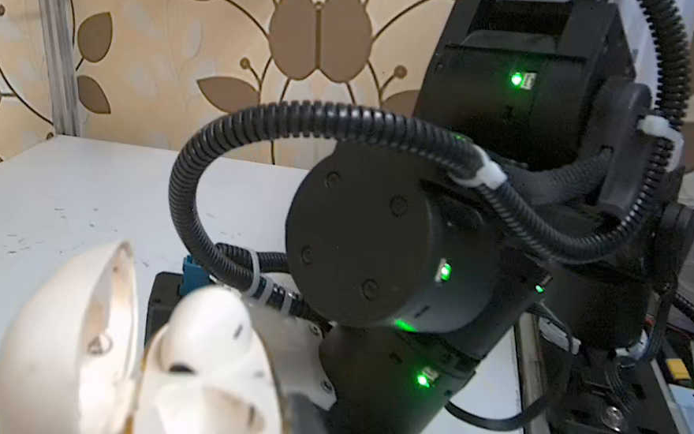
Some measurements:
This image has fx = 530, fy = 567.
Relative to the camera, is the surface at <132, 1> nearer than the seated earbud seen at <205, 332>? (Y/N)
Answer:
N
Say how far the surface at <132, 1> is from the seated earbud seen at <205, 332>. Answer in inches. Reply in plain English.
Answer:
The Euclidean distance from the surface at <132, 1> to the seated earbud seen at <205, 332> measures 33.3 inches.
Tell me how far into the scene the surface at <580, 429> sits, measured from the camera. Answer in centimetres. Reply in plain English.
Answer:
The surface at <580, 429> sits 40.6 centimetres from the camera.
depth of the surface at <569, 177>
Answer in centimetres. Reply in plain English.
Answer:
Measured from the camera, the surface at <569, 177> is 22.5 centimetres away.
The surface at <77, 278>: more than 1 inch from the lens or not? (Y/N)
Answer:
Y
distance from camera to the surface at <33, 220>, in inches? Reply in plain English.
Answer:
From where the picture was taken, the surface at <33, 220> is about 22.9 inches away.
